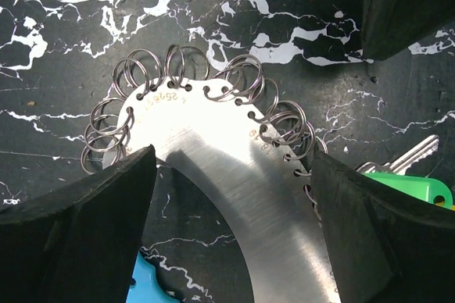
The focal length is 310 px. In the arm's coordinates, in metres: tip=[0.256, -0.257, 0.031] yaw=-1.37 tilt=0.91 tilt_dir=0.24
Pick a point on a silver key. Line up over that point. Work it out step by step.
Silver key: pixel (429, 144)
Where the gripper would land: (231, 154)
Offset right in the picture ≈ 0.103 m
Offset up in the picture ≈ 0.006 m
Picture right, in the arm's axes = (cos(yaw), sin(yaw)) = (cos(-1.37), sin(-1.37)) = (0.199, -0.980)
Picture up, in the arm's axes = (-sin(yaw), cos(yaw)) = (0.980, 0.199)
Move = offset right × picture right + offset up × picture up = 0.103 × (0.199, -0.980) + 0.006 × (0.980, 0.199) = (0.026, -0.100) m
Target = tip + move = (0.256, -0.257) + (0.026, -0.100) = (0.282, -0.357) m
Distance to move = √(0.026² + (-0.100)²) = 0.103 m
Lined up already (within 0.02 m)? 0.103 ≥ 0.02, so no
